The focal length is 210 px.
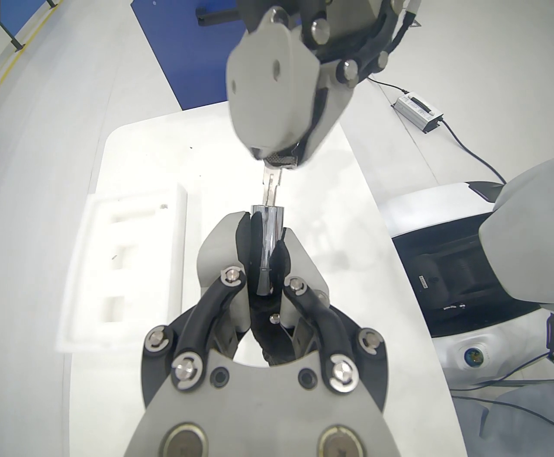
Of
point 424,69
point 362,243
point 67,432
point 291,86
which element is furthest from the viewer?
point 424,69

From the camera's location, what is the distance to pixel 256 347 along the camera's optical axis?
0.322 meters

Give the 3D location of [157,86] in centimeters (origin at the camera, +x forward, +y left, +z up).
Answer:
(157.0, 85.3, 115.2)

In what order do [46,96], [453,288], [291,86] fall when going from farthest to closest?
[46,96] > [453,288] > [291,86]

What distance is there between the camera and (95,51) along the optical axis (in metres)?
1.932

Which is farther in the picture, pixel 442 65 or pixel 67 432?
pixel 442 65

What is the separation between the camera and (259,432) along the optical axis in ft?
0.153

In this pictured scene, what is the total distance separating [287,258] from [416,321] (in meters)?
0.337

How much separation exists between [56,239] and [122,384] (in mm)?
1314

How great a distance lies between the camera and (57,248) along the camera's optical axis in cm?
112.9

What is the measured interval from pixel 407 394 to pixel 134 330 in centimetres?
41.8

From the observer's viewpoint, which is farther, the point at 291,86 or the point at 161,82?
the point at 161,82

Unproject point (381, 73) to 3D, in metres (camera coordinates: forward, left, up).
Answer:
(1.433, -0.842, 1.154)

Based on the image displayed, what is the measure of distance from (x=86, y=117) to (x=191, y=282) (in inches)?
77.83

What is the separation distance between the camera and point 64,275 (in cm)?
106.4

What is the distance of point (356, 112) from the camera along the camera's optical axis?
1303 mm

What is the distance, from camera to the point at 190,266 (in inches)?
15.16

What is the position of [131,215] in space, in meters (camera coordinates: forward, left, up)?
(0.406, 0.267, 0.034)

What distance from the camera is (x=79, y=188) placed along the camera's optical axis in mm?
1267

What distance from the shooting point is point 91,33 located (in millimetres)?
2129

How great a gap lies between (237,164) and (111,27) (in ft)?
10.550

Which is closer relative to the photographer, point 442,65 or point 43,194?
point 43,194

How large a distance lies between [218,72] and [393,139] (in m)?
1.115
